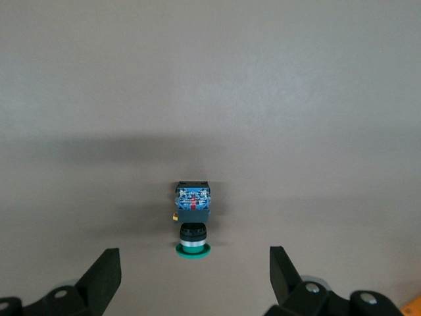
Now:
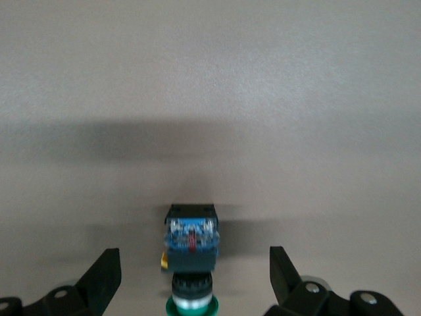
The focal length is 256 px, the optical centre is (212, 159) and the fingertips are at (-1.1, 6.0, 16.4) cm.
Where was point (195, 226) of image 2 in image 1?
[195, 192]
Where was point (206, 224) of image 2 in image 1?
[202, 191]
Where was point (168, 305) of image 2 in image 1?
[177, 248]
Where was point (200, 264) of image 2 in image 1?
[199, 218]
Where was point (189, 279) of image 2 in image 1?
[191, 228]
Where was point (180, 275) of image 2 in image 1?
[185, 225]
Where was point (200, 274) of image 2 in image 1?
[198, 224]
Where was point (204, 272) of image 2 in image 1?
[201, 223]
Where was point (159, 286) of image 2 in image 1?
[169, 239]
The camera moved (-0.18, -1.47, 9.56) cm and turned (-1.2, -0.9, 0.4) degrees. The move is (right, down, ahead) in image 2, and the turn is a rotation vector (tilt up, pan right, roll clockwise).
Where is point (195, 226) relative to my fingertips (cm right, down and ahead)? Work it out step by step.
In image 1: (195, 192)
Lens distortion: small
With the camera's turn undone = (195, 192) rotated by (1.2, 0.9, -0.4) degrees = (199, 187)
Shift in y = 187 - 226 = -39 px
Pixels from centre = 187 - 159 = 28 px
Depth = (focal length * move down - pixels from centre * move ahead) / shift = (256 * (-1.47) - 28 * 9.56) / (-39) = (-376.32 - 267.68) / (-39) = -644 / (-39) = 16.5 cm
Right of the camera = (x - centre x) * depth / focal length = (195 - 212) * 16.5 / 256 = -1.1 cm
Down from the camera = (y - centre y) * depth / focal length = (226 - 159) * 16.5 / 256 = 4.3 cm
Offset = (right, down, depth) - fingertips = (-1.1, 4.3, 16.5) - (-1.1, 6.0, 16.4) = (0.0, -1.7, 0.1) cm
Between the fingers? maybe
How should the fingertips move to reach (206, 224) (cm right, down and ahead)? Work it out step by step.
In image 1: (202, 191)
Lens distortion: small
With the camera's turn undone = (202, 191) rotated by (1.2, 0.9, -0.4) degrees = (206, 186)
Shift in y = 186 - 224 = -38 px
Pixels from centre = 186 - 159 = 27 px
Depth = (focal length * move down - pixels from centre * move ahead) / shift = (256 * (-1.47) - 27 * 9.56) / (-38) = (-376.32 - 258.12) / (-38) = -634.44 / (-38) = 16.7 cm
Right of the camera = (x - centre x) * depth / focal length = (206 - 212) * 16.7 / 256 = -0.4 cm
Down from the camera = (y - centre y) * depth / focal length = (224 - 159) * 16.7 / 256 = 4.2 cm
Offset = (right, down, depth) - fingertips = (-0.4, 4.2, 16.7) - (-1.1, 6.0, 16.4) = (0.7, -1.8, 0.3) cm
Between the fingers? maybe
